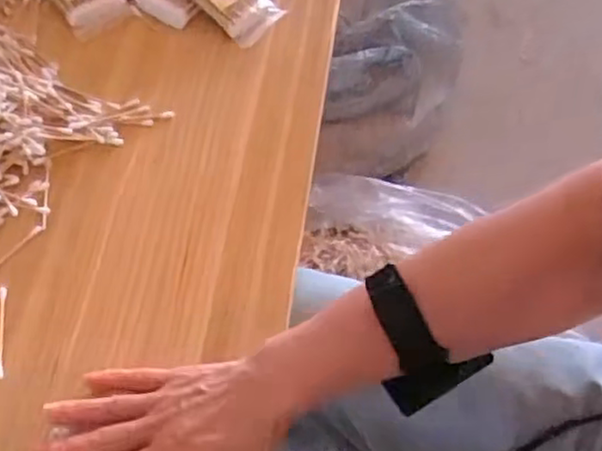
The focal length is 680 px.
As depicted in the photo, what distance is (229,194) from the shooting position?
0.627m

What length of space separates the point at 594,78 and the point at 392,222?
1099 mm

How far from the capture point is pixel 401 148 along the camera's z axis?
51.53 inches

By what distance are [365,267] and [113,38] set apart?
0.548 meters

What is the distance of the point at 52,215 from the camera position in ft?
1.855

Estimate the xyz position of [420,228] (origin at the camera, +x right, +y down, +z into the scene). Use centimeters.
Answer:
(18.7, 0.7, 110.3)

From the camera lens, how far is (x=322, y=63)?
724 millimetres

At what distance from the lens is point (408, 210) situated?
1.113 meters

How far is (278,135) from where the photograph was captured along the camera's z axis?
67.3 centimetres

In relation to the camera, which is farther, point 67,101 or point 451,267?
point 67,101

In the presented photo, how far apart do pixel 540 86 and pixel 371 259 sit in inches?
41.01

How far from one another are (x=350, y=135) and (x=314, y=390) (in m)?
0.915

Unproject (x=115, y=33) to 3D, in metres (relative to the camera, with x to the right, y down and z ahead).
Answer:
(-0.190, -0.196, 0.696)

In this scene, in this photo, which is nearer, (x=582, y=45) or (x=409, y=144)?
(x=409, y=144)

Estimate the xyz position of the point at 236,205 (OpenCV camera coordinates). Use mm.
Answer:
(-60, -18, 621)

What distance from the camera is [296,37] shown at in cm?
73.3

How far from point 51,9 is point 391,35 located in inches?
30.26

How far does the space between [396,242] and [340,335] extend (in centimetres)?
73.7

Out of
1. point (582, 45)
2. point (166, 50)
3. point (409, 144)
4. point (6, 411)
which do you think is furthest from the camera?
point (582, 45)

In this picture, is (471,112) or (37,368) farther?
(471,112)

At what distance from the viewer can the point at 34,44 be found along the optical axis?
0.661m

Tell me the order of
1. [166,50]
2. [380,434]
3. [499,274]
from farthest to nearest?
[166,50]
[380,434]
[499,274]

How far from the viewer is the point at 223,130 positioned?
2.176 feet
